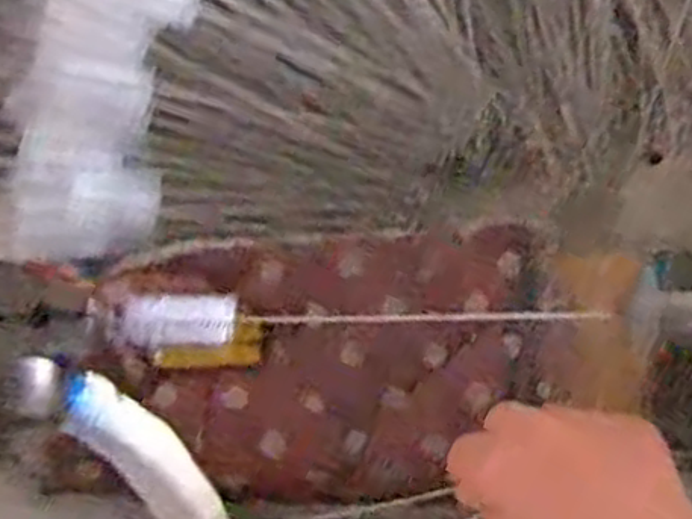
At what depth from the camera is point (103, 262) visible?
19.74 inches

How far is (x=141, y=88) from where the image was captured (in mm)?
499

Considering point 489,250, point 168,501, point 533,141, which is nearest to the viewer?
point 168,501

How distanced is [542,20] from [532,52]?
0.057ft

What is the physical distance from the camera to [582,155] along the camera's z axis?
53.6cm

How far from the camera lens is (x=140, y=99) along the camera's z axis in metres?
0.502

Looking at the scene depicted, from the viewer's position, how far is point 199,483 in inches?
17.71

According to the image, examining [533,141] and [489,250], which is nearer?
[489,250]

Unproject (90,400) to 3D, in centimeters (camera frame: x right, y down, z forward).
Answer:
(-10.3, 5.7, 42.0)

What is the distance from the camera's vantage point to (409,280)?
0.489 meters

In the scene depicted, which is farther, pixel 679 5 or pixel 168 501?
pixel 679 5

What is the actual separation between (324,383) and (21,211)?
6.67 inches

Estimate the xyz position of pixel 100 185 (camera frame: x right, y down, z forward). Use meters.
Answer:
(-0.120, -0.037, 0.509)

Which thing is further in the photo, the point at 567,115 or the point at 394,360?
the point at 567,115

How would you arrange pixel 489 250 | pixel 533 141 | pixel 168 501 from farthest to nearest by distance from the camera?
pixel 533 141 → pixel 489 250 → pixel 168 501

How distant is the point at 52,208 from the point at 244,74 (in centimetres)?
11.4

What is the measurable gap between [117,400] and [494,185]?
9.10 inches

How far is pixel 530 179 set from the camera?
1.779 ft

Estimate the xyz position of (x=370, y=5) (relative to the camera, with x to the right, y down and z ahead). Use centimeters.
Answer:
(1.2, -12.8, 50.4)

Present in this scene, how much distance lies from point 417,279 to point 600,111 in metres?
0.141

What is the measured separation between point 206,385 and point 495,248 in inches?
6.11

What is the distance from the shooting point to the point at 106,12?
48.0 cm

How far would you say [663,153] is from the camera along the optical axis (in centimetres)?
54.4
